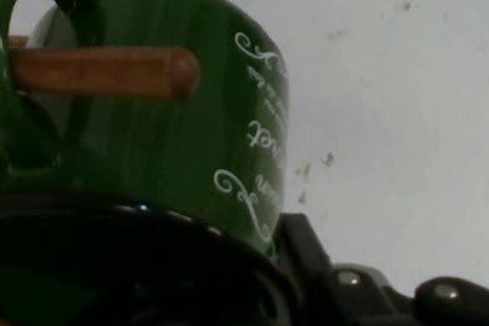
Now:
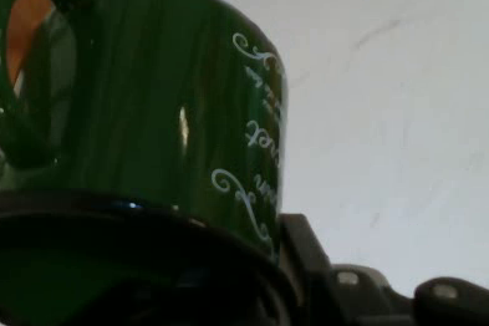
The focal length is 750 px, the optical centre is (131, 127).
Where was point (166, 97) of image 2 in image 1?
moved
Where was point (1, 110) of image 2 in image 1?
moved
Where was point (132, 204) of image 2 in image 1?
moved
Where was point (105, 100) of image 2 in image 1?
moved
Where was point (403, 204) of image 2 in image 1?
out of view
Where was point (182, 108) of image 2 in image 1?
moved
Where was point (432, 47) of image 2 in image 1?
out of view
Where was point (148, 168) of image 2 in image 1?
moved
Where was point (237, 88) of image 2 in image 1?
moved
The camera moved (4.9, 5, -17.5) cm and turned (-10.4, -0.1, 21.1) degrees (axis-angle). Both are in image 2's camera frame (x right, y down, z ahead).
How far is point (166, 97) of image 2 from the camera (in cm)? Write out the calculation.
Same point in image 1: it moved, so can't triangulate
Depth by eye ≈ 14.8 cm
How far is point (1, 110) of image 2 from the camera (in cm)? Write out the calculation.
Same point in image 1: it moved, so can't triangulate
Depth by eye ≈ 12.9 cm
